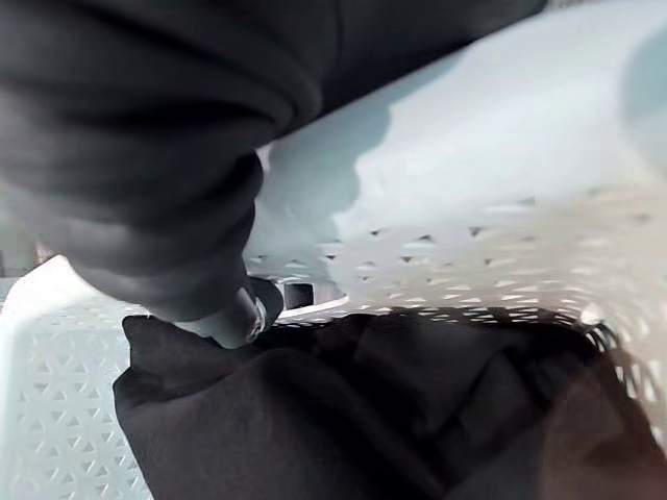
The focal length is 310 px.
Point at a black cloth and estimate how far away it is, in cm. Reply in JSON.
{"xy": [401, 406], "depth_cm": 14.5}
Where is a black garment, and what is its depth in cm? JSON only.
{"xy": [140, 104], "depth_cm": 3.6}
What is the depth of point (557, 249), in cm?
7.6
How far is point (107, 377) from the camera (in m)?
0.195
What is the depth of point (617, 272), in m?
0.083
